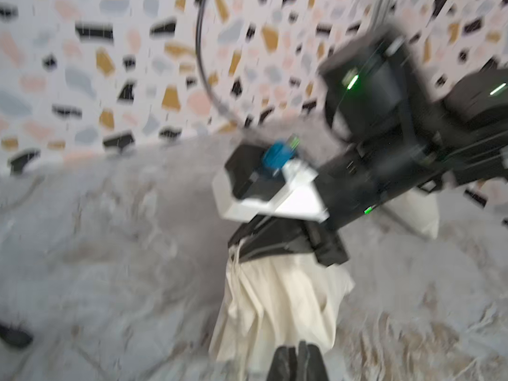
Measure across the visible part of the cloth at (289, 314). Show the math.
True size ≈ 11.8 cm
Opposite edges: (222, 300), (336, 324)
Size in the image = √((336 − 222)² + (324 − 300)²) = 116 px
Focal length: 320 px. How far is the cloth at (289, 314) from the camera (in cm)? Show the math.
Depth = focal length × true size ÷ size in the image = 320 × 11.8 ÷ 116 = 32.6 cm
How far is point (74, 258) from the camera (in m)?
0.430
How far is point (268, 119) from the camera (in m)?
0.826
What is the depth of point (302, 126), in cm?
81.7
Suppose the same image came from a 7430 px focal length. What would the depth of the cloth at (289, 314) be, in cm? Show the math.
Depth = focal length × true size ÷ size in the image = 7430 × 11.8 ÷ 116 = 755.8 cm
